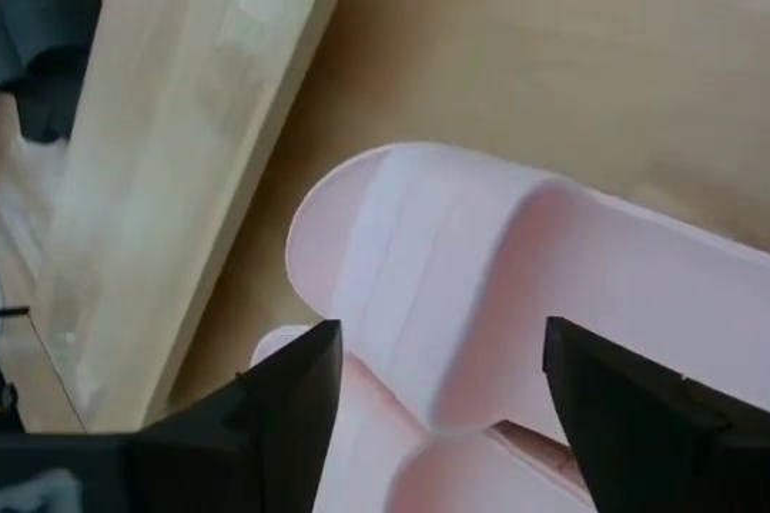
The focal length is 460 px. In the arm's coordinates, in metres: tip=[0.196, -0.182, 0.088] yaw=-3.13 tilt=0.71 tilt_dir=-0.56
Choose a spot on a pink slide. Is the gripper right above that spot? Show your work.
Pink slide: pixel (454, 244)
Where the gripper would land: (533, 312)
Gap right in the image ~ -0.022 m
Gap up in the image ~ 0.023 m
Image right, in the arm's axes = (cos(yaw), sin(yaw)) = (cos(-3.13), sin(-3.13)) = (-1.000, -0.012)
Image up, in the arm's axes = (-sin(yaw), cos(yaw)) = (0.012, -1.000)
Move = gap right * image right + gap up * image up = -0.022 * (-1.000, -0.012) + 0.023 * (0.012, -1.000) = (0.022, -0.023) m
Target = tip + move = (0.196, -0.182) + (0.022, -0.023) = (0.218, -0.205) m
Length of the move = sqrt(0.022**2 + (-0.023)**2) = 0.032 m
Lined up (within 0.02 m)? 0.032 >= 0.02, so no
